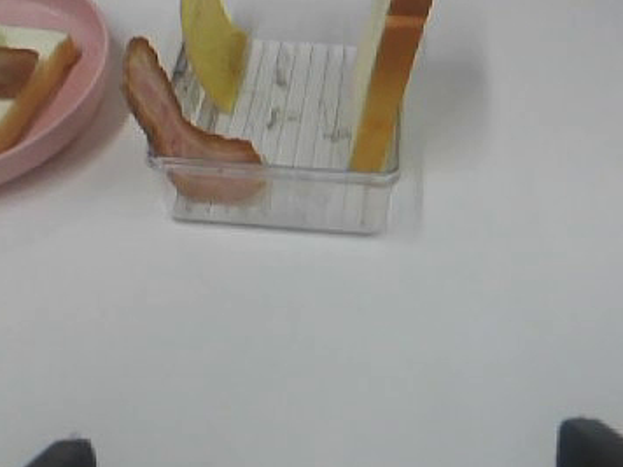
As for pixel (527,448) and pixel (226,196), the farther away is pixel (226,196).
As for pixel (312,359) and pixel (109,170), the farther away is pixel (109,170).
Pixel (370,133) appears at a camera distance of 18.7 inches.
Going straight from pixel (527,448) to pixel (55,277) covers 9.8 inches.
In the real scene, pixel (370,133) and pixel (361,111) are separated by 0.6 inches, point to point.
